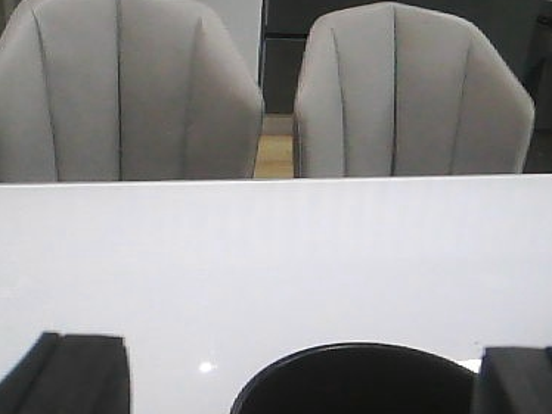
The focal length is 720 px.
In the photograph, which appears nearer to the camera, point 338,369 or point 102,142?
point 338,369

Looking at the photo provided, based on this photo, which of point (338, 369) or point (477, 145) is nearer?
point (338, 369)

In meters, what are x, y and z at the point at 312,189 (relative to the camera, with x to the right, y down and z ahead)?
(0.047, -0.023, 0.932)

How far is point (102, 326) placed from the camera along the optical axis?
0.619m

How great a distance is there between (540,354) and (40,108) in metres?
1.239

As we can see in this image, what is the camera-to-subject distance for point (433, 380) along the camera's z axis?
439 mm

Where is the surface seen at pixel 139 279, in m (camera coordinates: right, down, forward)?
(-0.130, 0.069, 0.697)

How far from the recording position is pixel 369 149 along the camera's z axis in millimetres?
1408

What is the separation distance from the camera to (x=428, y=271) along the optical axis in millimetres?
743

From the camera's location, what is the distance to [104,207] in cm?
84.6

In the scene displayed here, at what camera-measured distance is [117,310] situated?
64.3cm

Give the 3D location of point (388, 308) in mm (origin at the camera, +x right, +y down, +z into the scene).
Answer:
(106, 95, 671)

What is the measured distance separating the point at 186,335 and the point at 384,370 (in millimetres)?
216

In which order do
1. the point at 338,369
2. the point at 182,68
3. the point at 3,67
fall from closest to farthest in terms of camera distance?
the point at 338,369, the point at 3,67, the point at 182,68

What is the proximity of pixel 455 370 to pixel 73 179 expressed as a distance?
3.353 feet

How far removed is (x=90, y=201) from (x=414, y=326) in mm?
418

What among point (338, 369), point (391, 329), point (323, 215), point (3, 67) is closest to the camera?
point (338, 369)

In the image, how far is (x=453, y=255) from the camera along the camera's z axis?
782mm

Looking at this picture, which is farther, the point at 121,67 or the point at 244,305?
the point at 121,67

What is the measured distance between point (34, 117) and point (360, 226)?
668mm

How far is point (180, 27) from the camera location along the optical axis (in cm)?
130.6

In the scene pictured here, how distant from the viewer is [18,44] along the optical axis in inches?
48.09

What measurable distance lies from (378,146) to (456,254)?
65.2cm
